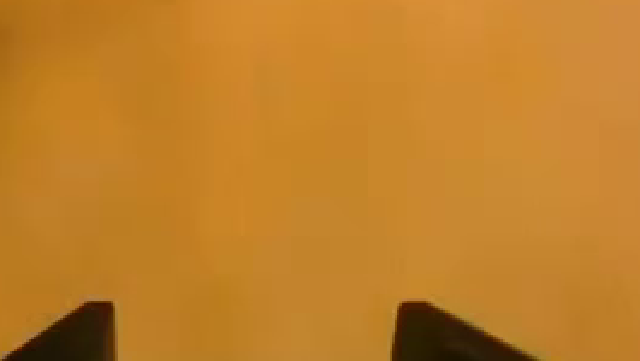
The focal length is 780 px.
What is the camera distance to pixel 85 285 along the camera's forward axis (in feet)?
0.469

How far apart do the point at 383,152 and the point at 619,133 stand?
0.146 feet

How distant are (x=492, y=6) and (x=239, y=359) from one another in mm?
84

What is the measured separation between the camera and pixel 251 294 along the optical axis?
5.65 inches

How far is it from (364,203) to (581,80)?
0.048 metres

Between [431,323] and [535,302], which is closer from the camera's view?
[431,323]

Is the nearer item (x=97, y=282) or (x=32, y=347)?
(x=32, y=347)

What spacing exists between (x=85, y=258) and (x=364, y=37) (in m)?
0.069

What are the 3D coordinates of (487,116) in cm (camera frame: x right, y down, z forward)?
(3.0, -1.2, 15.5)

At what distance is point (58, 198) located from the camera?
0.147 m

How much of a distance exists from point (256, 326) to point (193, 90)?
1.89 inches

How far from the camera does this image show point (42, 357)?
82 millimetres

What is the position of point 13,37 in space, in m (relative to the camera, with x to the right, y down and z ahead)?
(-0.063, -0.030, 0.154)

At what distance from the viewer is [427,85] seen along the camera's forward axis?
15.6 centimetres

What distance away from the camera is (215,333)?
14.1cm

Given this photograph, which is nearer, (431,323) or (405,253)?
(431,323)

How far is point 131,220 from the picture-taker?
5.79 inches

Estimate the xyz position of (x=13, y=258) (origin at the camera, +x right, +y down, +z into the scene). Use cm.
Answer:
(-5.9, 1.5, 14.3)

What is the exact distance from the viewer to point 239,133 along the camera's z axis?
0.498 feet

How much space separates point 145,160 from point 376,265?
0.048 meters

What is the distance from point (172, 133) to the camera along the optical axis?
5.96 inches
